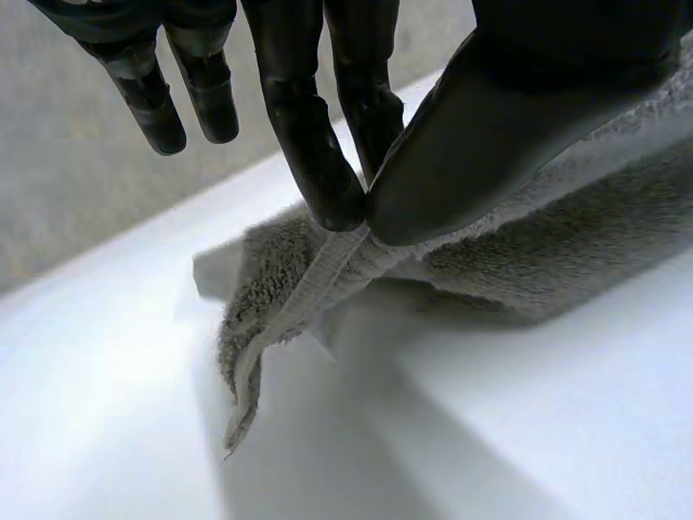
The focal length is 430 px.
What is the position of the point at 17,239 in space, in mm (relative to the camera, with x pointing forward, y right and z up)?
(571, -447, 32)

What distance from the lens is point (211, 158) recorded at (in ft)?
2.128

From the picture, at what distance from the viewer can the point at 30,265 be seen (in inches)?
23.12

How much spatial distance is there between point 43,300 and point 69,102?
0.848 feet

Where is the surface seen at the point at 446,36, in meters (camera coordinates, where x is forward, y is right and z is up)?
(0.760, 0.178, 0.409)

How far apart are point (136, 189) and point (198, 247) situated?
24.5 cm

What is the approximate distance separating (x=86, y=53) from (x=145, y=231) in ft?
0.772

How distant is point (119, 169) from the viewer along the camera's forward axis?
598 mm

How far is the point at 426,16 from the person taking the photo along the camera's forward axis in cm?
73.1

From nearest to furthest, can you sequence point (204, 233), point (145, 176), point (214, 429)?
1. point (214, 429)
2. point (204, 233)
3. point (145, 176)

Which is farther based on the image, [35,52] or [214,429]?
[35,52]

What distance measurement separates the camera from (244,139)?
661 mm

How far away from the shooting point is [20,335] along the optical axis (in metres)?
0.429

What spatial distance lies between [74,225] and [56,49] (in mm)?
226

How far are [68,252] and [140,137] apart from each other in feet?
0.639

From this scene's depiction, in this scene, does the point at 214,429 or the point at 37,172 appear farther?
the point at 37,172

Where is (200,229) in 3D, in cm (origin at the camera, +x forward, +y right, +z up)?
(49.8, -17.2, 4.0)

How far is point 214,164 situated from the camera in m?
0.653

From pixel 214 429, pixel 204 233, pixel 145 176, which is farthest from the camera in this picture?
pixel 145 176

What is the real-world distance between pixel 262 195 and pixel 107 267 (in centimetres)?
20.4

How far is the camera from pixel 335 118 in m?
0.715

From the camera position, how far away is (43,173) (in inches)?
22.04
